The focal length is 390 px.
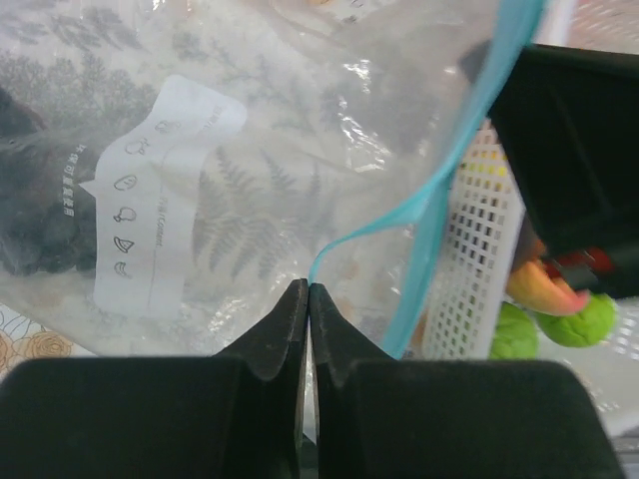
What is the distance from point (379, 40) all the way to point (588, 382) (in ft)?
1.268

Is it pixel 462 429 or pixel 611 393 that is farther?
pixel 611 393

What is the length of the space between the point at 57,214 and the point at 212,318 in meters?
0.128

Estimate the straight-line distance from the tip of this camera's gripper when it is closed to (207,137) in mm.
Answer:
162

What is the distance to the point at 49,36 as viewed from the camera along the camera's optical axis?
0.221 meters

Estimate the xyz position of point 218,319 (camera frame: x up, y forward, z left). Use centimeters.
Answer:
(-6.0, 30.4, 7.3)

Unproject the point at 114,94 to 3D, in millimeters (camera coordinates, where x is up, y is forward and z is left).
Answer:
(92, 240, 122)

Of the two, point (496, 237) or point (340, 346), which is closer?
point (340, 346)

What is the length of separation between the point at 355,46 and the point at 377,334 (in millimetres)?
244

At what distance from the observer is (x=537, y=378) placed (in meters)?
0.033

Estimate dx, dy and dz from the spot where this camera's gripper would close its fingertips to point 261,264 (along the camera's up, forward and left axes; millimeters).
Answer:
(1, 155, 38)

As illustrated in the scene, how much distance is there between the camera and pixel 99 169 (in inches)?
9.77

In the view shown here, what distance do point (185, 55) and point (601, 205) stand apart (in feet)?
0.782

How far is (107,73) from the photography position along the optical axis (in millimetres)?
236

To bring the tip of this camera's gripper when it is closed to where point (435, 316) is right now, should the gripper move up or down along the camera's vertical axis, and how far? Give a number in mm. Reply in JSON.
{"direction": "down", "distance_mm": 48}

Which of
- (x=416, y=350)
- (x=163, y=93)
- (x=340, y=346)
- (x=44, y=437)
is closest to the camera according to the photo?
(x=44, y=437)

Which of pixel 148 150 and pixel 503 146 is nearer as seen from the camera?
pixel 503 146

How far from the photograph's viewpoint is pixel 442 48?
0.307 meters

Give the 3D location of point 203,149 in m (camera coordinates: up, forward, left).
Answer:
(0.064, 0.267, 0.074)

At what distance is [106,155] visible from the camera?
24.7cm

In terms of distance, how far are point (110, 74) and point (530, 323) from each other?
0.366 meters

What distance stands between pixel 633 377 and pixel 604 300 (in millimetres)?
98

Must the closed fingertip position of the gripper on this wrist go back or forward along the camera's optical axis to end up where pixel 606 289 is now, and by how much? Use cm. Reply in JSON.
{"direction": "back", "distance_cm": 2.6}

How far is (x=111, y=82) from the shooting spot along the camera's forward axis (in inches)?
9.35

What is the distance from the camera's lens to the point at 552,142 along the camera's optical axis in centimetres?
13.8

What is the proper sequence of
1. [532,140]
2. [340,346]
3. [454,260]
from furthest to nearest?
[454,260] → [532,140] → [340,346]

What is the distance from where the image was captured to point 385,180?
0.321 metres
